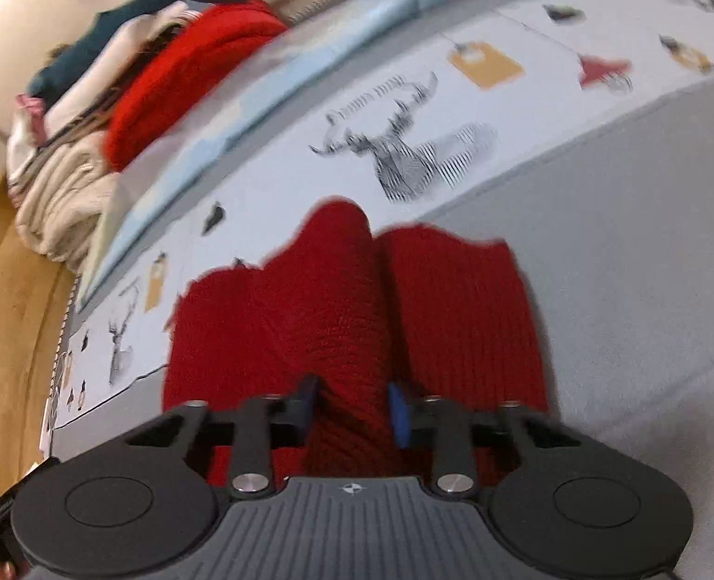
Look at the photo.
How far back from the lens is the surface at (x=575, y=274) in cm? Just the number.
20.1
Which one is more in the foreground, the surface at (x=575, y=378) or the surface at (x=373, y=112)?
surface at (x=575, y=378)
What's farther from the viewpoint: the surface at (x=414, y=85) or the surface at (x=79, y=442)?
surface at (x=79, y=442)
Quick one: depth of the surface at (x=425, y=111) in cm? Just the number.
35.7
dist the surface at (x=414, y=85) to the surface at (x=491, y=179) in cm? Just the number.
21.4
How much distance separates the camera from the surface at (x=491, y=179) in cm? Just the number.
27.1
